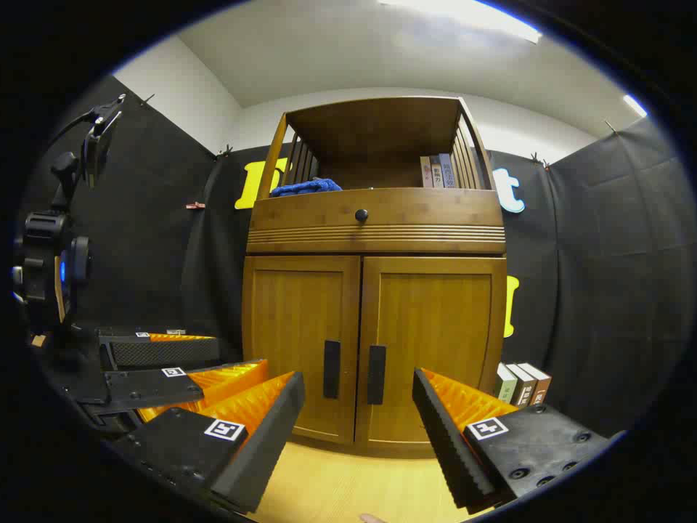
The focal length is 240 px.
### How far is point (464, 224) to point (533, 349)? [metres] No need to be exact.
0.96

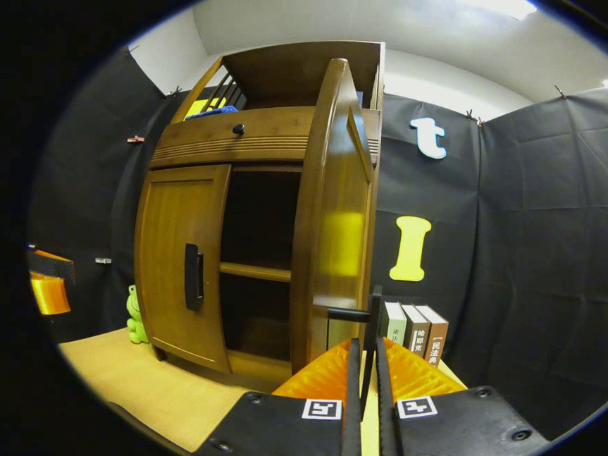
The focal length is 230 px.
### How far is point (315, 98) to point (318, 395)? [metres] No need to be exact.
1.09

